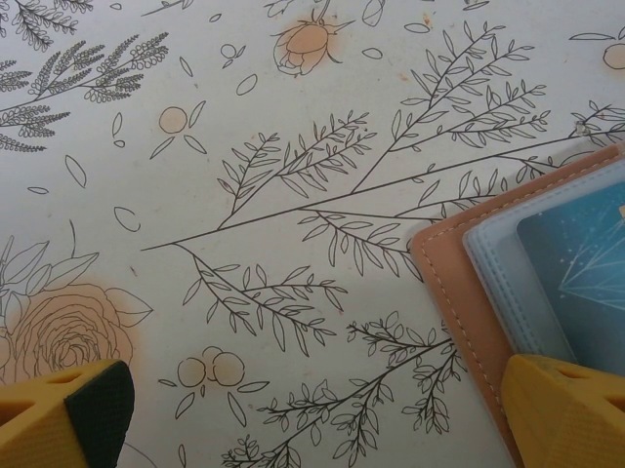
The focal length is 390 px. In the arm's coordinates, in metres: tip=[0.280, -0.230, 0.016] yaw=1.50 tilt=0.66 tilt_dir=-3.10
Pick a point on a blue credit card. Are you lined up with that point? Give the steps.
Blue credit card: pixel (573, 241)
Spot straight below the gripper: (319, 371)
Offset right in the image ≈ 0.063 m
Offset up in the image ≈ 0.032 m
Image right, in the arm's axes = (cos(yaw), sin(yaw)) = (cos(1.50), sin(1.50)) = (0.071, 0.997)
Image up, in the arm's axes = (-sin(yaw), cos(yaw)) = (-0.997, 0.071)
Move = offset right · image right + offset up · image up = 0.063 · (0.071, 0.997) + 0.032 · (-0.997, 0.071) = (-0.027, 0.065) m
New position = tip + move = (0.280, -0.230) + (-0.027, 0.065) = (0.253, -0.165) m
Distance to move = √((-0.027)² + 0.065²) = 0.070 m
Lined up (within 0.02 m)? 0.070 ≥ 0.02, so no
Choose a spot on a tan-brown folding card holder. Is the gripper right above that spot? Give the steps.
Tan-brown folding card holder: pixel (443, 262)
Spot straight below the gripper: (319, 371)
Offset right in the image ≈ 0.034 m
Offset up in the image ≈ 0.028 m
Image right, in the arm's axes = (cos(yaw), sin(yaw)) = (cos(1.50), sin(1.50)) = (0.071, 0.997)
Image up, in the arm's axes = (-sin(yaw), cos(yaw)) = (-0.997, 0.071)
Move = offset right · image right + offset up · image up = 0.034 · (0.071, 0.997) + 0.028 · (-0.997, 0.071) = (-0.026, 0.036) m
New position = tip + move = (0.280, -0.230) + (-0.026, 0.036) = (0.254, -0.194) m
Distance to move = √((-0.026)² + 0.036²) = 0.044 m
Lined up (within 0.02 m)? 0.044 ≥ 0.02, so no
